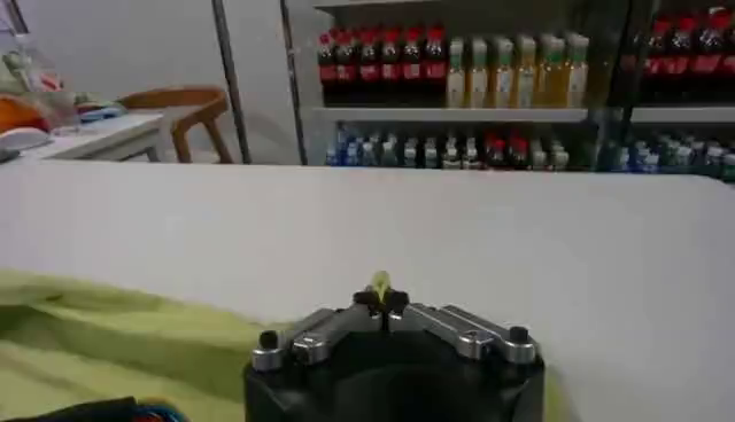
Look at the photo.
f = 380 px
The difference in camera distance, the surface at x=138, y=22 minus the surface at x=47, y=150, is 1.104 metres.
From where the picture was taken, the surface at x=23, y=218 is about 0.520 metres away.
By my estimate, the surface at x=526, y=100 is 1.183 metres from the camera.
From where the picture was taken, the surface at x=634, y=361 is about 0.264 metres away.
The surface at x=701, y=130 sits 1.256 metres from the camera.
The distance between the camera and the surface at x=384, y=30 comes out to 1.298 metres.
